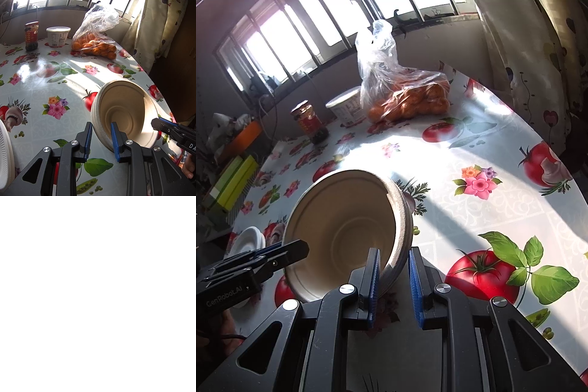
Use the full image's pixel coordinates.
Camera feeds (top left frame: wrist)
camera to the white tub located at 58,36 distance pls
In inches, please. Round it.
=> About 12 in
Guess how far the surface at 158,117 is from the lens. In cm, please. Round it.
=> About 15 cm
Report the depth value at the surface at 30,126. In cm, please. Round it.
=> About 14 cm
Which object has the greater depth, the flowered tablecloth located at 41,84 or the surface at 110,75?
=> The surface at 110,75
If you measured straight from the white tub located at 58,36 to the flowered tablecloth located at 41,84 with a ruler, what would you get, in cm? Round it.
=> About 26 cm
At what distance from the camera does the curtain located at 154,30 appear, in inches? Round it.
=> About 15 in
